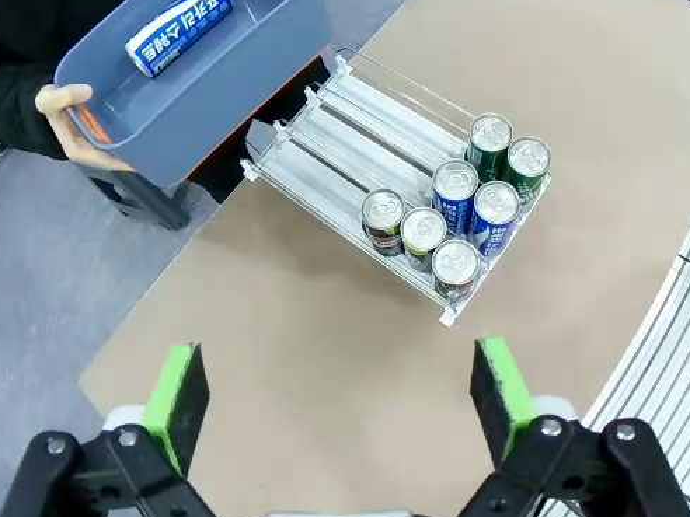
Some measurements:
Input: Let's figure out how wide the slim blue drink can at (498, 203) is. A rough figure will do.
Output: around 0.05 m
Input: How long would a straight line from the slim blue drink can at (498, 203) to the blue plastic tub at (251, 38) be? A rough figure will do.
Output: around 0.32 m
